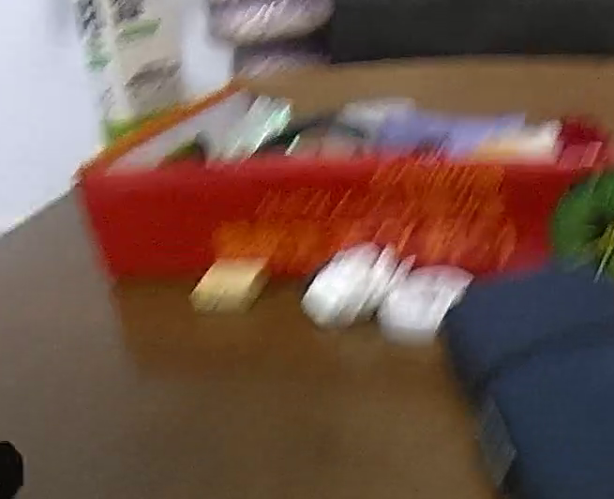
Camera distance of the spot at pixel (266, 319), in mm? 334 mm
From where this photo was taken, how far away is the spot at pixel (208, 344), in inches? 12.7 in
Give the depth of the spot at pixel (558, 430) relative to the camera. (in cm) 18.5 cm
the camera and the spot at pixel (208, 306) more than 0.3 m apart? Yes
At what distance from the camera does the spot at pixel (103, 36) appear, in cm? 59.0 cm
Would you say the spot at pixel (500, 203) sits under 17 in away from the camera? Yes
